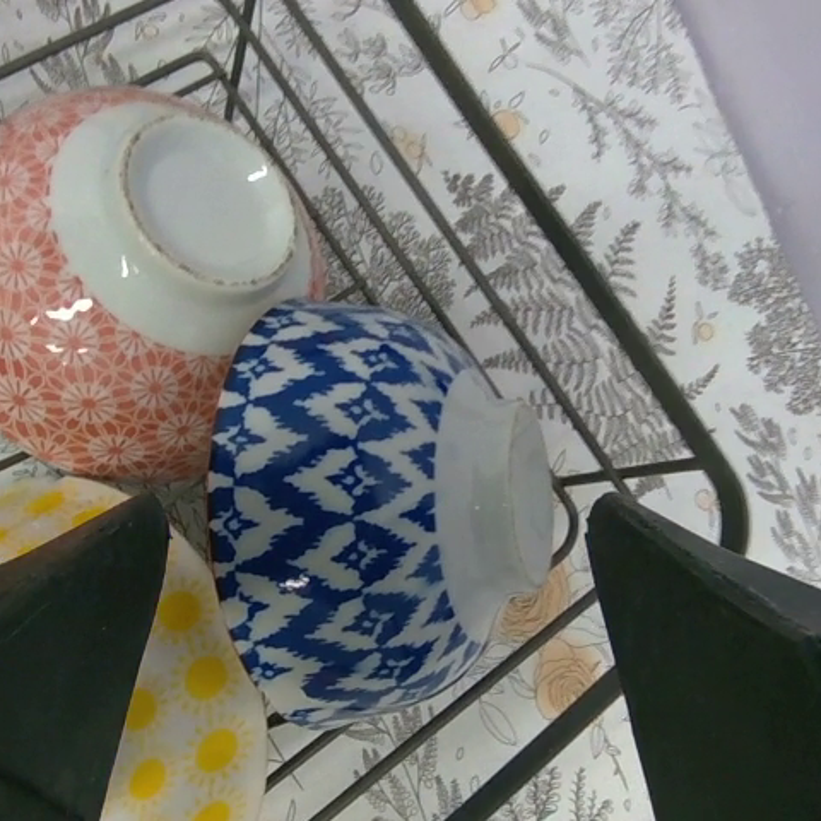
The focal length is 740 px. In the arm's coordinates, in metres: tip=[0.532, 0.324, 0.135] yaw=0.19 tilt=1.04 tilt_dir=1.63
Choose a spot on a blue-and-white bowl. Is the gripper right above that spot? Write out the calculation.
Blue-and-white bowl: pixel (380, 500)
Going straight down, the gripper lands at: (373, 510)
Error right in the picture: about 0.001 m
Error up in the picture: about 0.002 m
Picture right, in the arm's axes = (cos(yaw), sin(yaw)) = (cos(0.19), sin(0.19)) = (0.982, 0.189)
Picture up, in the arm's axes = (-sin(yaw), cos(yaw)) = (-0.189, 0.982)
Move = error right * picture right + error up * picture up = 0.001 * (0.982, 0.189) + 0.002 * (-0.189, 0.982) = (0.001, 0.002) m
Goal = tip + move = (0.532, 0.324) + (0.001, 0.002) = (0.533, 0.326) m
Length of the move = sqrt(0.001^2 + 0.002^2) = 0.002 m
Lined up (within 0.02 m)? 0.002 < 0.02, so yes
